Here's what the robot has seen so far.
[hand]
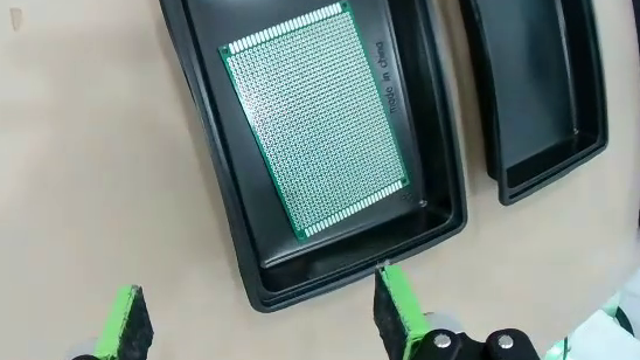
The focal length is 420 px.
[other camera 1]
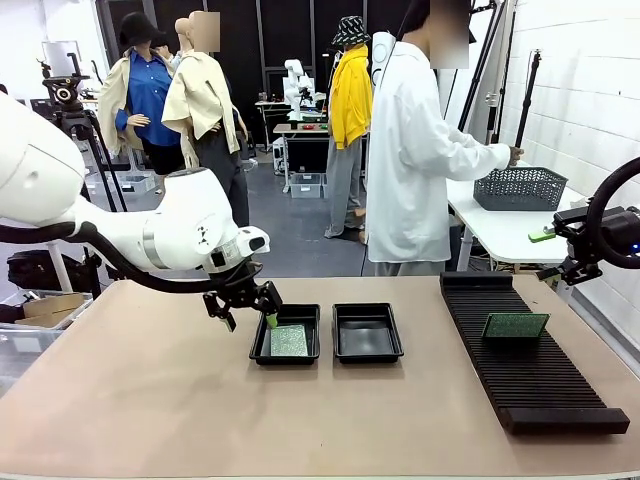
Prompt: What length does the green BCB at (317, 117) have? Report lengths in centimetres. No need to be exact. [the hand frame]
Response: 12 cm

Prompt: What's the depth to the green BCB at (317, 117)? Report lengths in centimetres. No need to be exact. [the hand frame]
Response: 23 cm

